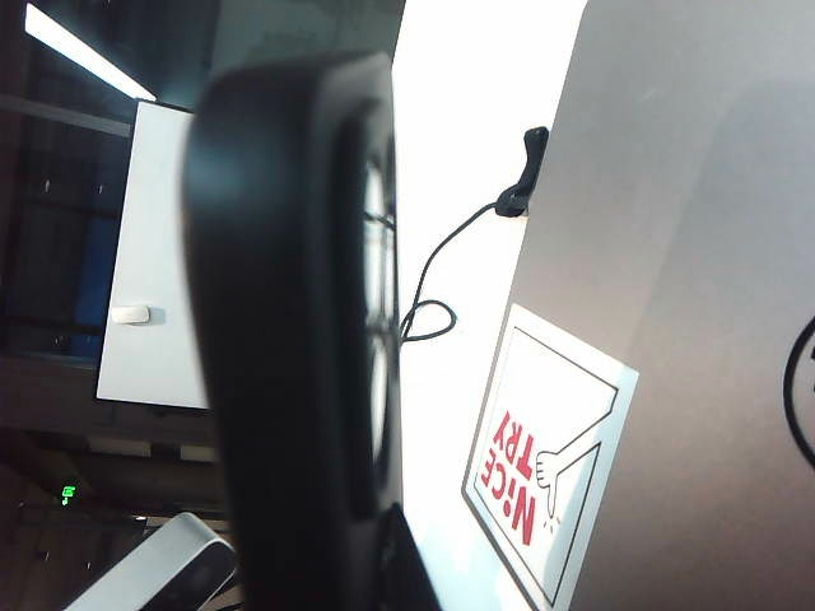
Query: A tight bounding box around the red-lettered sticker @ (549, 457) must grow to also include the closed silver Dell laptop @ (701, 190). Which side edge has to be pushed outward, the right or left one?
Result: Right.
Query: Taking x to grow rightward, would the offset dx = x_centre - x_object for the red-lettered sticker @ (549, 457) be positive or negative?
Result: Negative.
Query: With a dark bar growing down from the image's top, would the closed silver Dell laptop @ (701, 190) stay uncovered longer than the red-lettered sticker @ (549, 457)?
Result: No.
